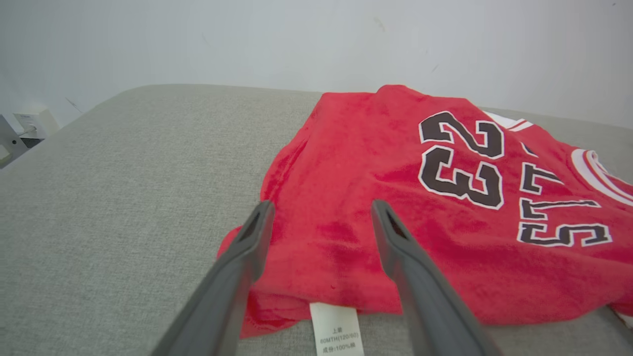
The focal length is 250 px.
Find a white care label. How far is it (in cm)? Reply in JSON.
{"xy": [337, 328], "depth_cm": 13.8}
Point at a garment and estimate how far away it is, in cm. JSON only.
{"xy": [444, 198], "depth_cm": 19.2}
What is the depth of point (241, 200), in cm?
20.2
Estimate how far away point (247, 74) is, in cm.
67.9
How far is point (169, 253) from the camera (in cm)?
16.7
